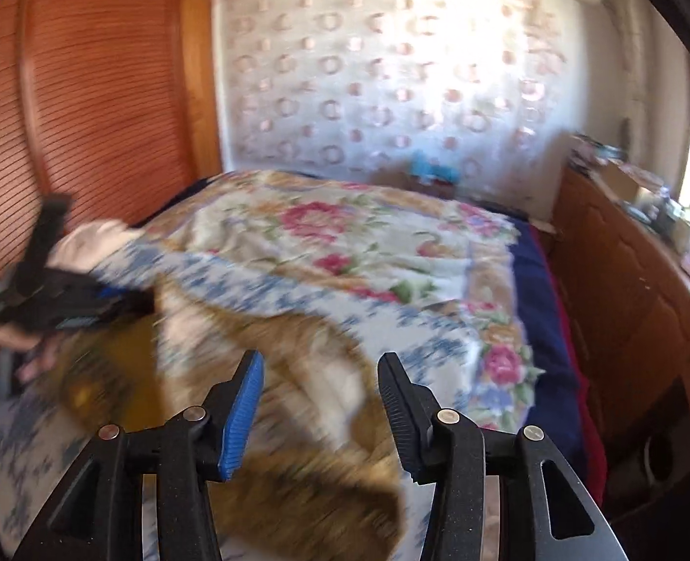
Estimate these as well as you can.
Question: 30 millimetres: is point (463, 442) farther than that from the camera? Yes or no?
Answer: Yes

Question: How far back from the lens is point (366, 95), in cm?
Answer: Around 163.7 centimetres.

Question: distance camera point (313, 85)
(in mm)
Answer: Approximately 1669 millimetres.

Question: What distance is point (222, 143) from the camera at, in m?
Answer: I'd say 2.052 metres.

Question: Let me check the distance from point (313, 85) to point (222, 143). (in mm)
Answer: Straight line: 877 millimetres.

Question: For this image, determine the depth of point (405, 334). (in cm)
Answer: Depth: 30.0 centimetres.

